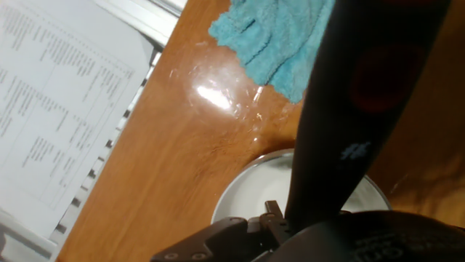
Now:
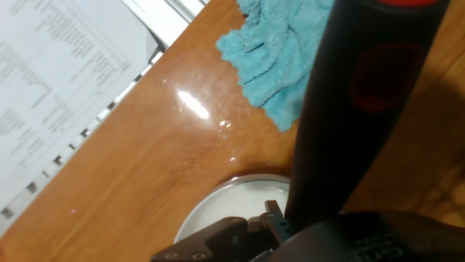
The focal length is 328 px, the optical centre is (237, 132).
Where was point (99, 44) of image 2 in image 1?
[101, 58]
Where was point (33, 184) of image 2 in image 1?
[76, 199]
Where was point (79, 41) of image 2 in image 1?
[81, 61]
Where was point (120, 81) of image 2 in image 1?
[129, 89]
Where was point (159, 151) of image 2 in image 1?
[180, 147]
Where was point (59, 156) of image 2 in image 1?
[92, 170]
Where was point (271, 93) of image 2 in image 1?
[274, 68]
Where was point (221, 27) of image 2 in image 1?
[210, 12]
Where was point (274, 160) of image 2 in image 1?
[292, 133]
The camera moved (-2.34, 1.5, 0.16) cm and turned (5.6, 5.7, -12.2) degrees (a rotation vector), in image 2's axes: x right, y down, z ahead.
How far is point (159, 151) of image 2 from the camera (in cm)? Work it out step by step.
In image 1: (180, 147)
Lens distortion: small
Without the rotation = (180, 147) rotated by (-5.6, -5.7, 12.2) degrees = (140, 164)
Disparity in x = 140 − 159 = -19 px
Pixels from centre = 140 − 237 = -97 px
Depth = (focal length × move right − pixels from centre × move ahead) ÷ disparity = (328 × (-2.34) − (-97) × 0.16) ÷ (-19) = (-767.52 − (-15.52)) ÷ (-19) = -752 ÷ (-19) = 39.6 cm
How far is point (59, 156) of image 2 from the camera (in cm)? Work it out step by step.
In image 1: (92, 170)
Lens distortion: small
Without the rotation = (92, 170) rotated by (-5.6, -5.7, 12.2) degrees = (40, 168)
Disparity in x = 40 − 59 = -19 px
Pixels from centre = 40 − 237 = -197 px
Depth = (focal length × move right − pixels from centre × move ahead) ÷ disparity = (328 × (-2.34) − (-197) × 0.16) ÷ (-19) = (-767.52 − (-31.52)) ÷ (-19) = -736 ÷ (-19) = 38.7 cm
